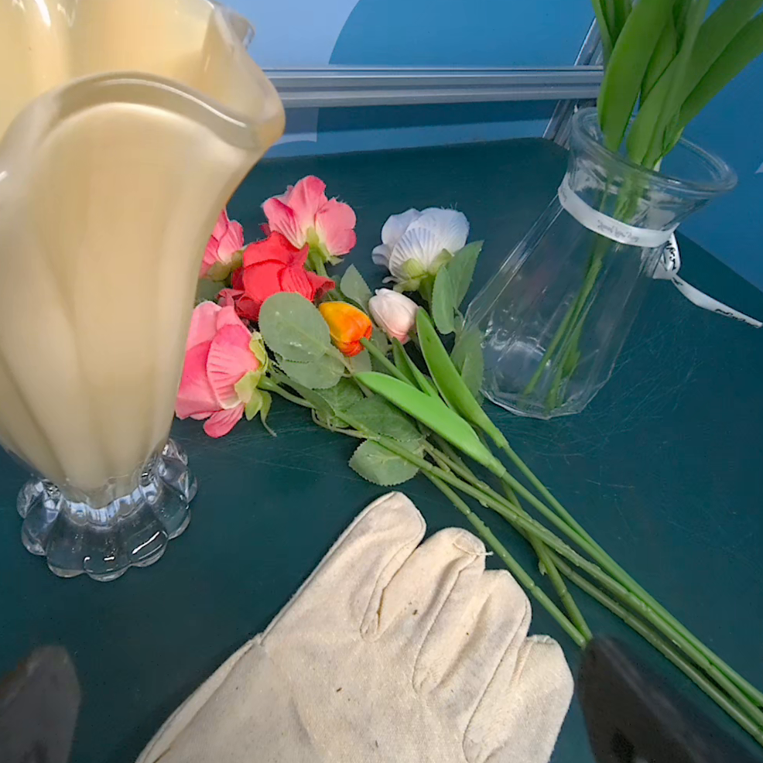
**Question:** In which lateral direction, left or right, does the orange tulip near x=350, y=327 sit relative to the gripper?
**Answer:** right

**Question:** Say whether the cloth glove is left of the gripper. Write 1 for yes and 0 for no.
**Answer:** 0

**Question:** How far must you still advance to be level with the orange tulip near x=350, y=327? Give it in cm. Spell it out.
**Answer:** twenty-six centimetres

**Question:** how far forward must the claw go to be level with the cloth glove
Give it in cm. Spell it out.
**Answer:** nine centimetres

